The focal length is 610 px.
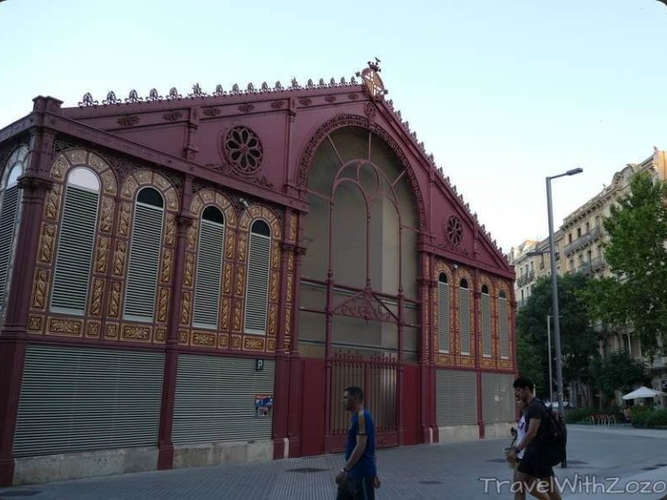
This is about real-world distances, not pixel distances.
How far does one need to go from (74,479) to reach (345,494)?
25.2ft

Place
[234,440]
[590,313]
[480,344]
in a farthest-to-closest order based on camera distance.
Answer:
1. [590,313]
2. [480,344]
3. [234,440]

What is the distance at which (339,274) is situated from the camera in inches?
810

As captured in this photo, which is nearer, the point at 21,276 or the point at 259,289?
the point at 21,276

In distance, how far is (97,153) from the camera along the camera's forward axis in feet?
44.9

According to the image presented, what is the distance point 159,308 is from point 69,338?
226cm

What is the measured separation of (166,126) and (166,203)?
79.5 inches

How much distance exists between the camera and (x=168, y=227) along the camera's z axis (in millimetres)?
14782

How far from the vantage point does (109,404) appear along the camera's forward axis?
1304 centimetres

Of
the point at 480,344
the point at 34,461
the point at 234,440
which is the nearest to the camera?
the point at 34,461

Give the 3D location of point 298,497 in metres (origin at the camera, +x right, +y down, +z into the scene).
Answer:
(-0.64, 4.47, 10.94)

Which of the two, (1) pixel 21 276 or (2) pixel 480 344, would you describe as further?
(2) pixel 480 344

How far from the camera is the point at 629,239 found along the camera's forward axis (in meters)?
35.2

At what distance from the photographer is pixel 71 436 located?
486 inches

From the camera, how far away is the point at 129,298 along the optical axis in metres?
13.8

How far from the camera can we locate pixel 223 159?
1636cm

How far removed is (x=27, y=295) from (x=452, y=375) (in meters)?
15.8

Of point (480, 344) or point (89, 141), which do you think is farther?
point (480, 344)

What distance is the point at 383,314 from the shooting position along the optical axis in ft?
68.8

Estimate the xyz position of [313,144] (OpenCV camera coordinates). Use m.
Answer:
(-0.65, -3.35, 19.29)

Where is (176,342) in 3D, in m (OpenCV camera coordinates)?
(-3.71, 2.18, 14.33)

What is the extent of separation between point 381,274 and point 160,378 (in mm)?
9525

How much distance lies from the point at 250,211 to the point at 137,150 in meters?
3.67
